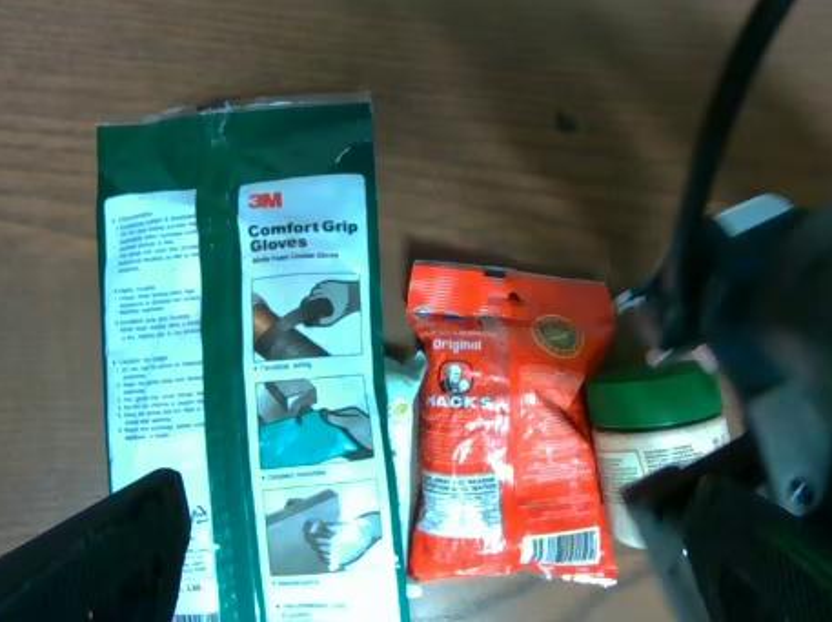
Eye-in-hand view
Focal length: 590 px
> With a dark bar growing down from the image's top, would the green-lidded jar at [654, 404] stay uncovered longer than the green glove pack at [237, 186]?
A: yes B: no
A
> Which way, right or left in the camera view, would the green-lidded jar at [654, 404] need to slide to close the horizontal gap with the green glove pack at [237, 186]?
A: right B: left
B
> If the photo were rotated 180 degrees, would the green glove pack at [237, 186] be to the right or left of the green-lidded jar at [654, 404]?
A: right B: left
A
